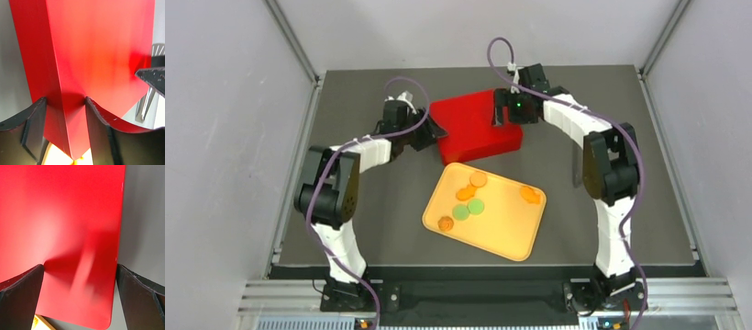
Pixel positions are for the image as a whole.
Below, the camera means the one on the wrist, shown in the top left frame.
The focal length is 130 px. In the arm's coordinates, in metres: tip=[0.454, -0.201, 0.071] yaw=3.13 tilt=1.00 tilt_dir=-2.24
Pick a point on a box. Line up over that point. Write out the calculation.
Box: pixel (100, 51)
Spot straight below the gripper: (65, 100)
Offset right in the picture ≈ 0.035 m
Offset up in the picture ≈ 0.053 m
Picture right, in the arm's axes = (cos(yaw), sin(yaw)) = (cos(3.13), sin(3.13)) = (-1.000, 0.012)
Picture up, in the arm's axes = (-sin(yaw), cos(yaw)) = (-0.012, -1.000)
Move = offset right × picture right + offset up × picture up = 0.035 × (-1.000, 0.012) + 0.053 × (-0.012, -1.000) = (-0.036, -0.053) m
Target = tip + move = (0.454, -0.201) + (-0.036, -0.053) = (0.418, -0.254) m
Distance to move = √((-0.036)² + (-0.053)²) = 0.064 m
Lined up before moving (within 0.02 m)? 0.064 ≥ 0.02, so no
